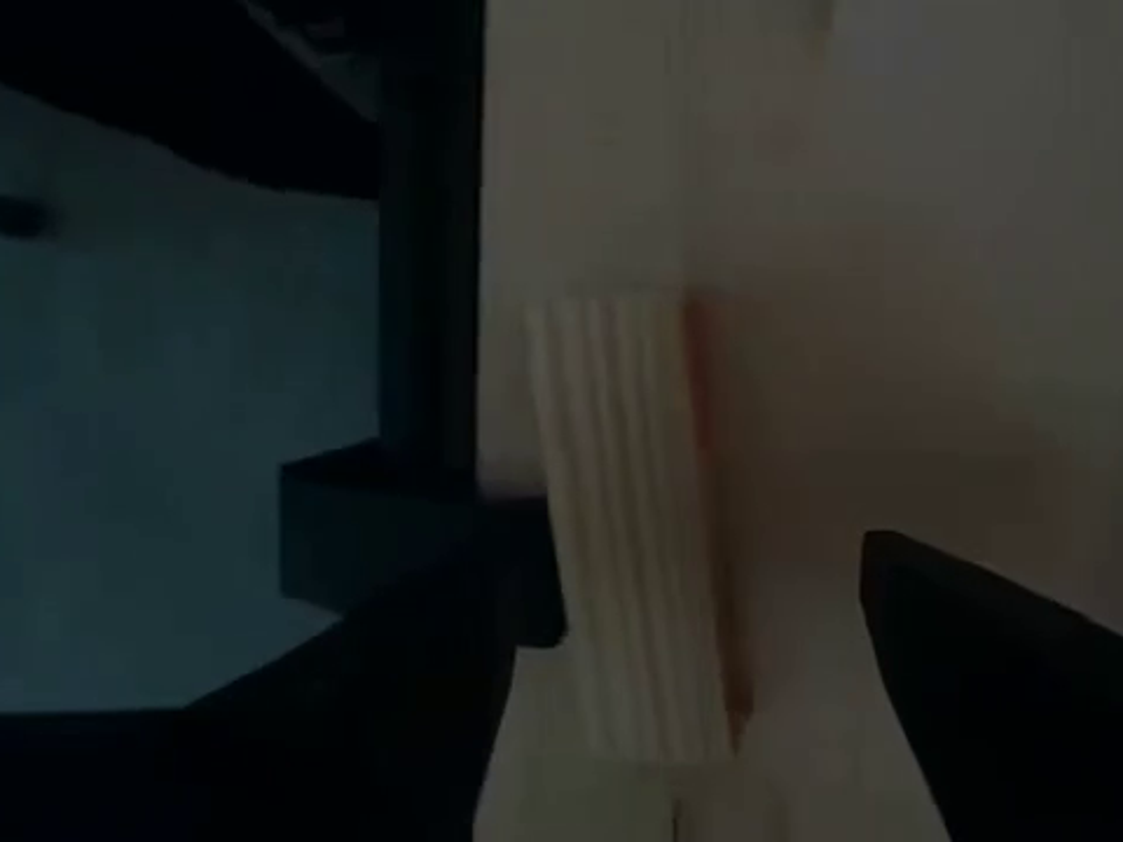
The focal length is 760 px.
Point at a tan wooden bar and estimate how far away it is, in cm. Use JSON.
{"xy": [623, 550], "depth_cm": 12.9}
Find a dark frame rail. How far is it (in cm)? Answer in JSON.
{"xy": [429, 281], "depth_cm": 14.2}
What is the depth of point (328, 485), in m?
0.15
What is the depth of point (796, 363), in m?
0.12
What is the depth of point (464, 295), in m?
0.14
